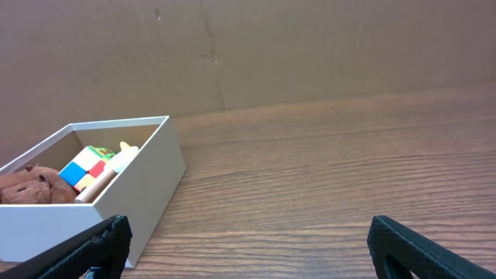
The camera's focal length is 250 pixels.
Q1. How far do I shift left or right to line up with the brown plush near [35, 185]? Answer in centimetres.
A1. left by 24.9

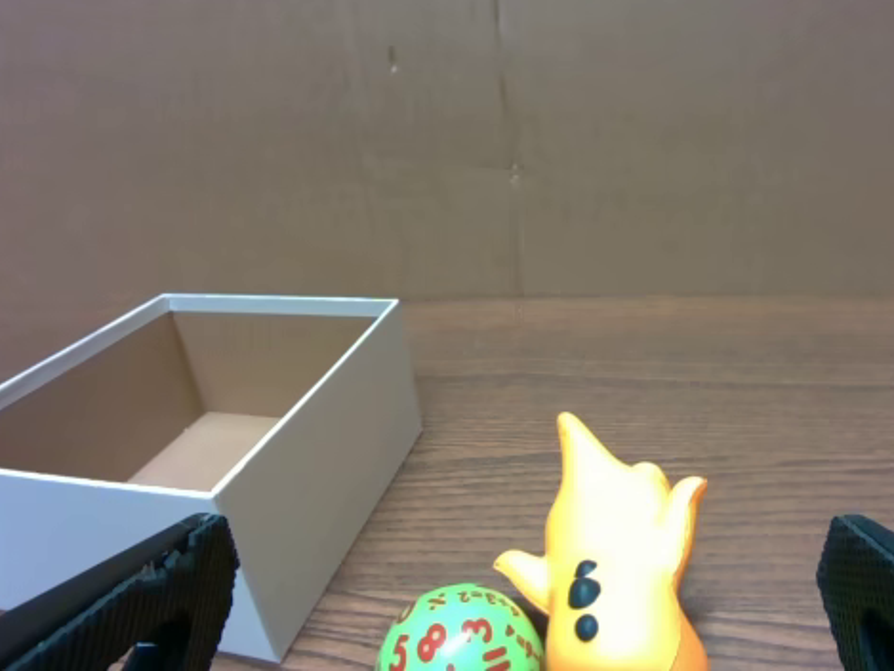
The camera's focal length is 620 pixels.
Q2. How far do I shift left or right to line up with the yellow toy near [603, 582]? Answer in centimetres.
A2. right by 3.2

